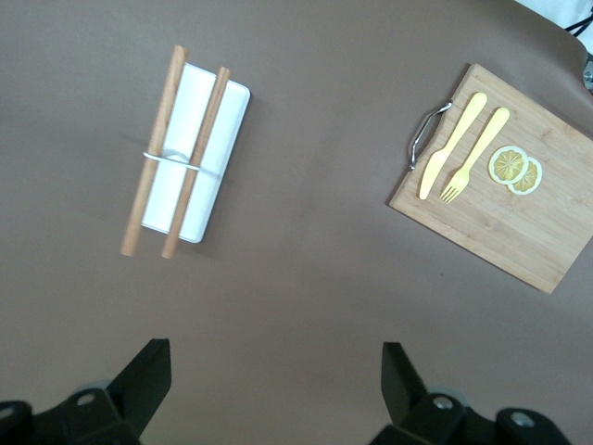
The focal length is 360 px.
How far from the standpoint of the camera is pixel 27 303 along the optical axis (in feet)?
1.815

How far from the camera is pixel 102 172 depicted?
1.706 feet

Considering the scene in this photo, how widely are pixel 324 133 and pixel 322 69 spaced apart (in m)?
0.089

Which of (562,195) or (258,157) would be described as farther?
(562,195)

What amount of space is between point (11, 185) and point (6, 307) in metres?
0.192

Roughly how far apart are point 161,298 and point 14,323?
231mm

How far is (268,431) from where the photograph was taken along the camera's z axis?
25.23 inches

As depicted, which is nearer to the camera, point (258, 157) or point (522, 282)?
point (258, 157)

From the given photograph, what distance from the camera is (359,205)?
56.3 centimetres

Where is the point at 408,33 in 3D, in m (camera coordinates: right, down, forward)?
(0.156, -0.277, 0.513)

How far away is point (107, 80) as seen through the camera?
1.620 feet

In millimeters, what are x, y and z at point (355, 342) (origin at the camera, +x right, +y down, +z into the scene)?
(96, 199, 615)

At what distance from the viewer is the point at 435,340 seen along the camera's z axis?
627mm

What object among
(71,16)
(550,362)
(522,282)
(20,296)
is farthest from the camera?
(550,362)

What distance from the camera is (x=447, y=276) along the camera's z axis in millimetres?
603

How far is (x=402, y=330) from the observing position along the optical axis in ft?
2.027

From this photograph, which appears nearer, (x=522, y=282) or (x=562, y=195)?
(x=562, y=195)

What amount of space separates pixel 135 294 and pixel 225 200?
20.8cm

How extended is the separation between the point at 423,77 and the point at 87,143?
0.498 m

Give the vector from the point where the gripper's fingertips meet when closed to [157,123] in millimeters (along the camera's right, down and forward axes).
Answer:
(-144, -173, 223)

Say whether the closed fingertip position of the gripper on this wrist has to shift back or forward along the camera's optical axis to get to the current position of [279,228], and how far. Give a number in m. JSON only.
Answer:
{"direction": "forward", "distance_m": 0.396}

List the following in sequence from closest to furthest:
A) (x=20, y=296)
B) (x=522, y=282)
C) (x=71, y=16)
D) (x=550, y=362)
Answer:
1. (x=71, y=16)
2. (x=20, y=296)
3. (x=522, y=282)
4. (x=550, y=362)

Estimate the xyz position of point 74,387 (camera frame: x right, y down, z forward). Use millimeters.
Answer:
(-374, 268, 592)

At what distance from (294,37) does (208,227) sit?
301 millimetres

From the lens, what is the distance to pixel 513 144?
549 mm

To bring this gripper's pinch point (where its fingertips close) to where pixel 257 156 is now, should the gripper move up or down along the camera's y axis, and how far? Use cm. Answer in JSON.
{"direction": "up", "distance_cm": 16.6}

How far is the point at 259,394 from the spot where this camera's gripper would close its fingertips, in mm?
516
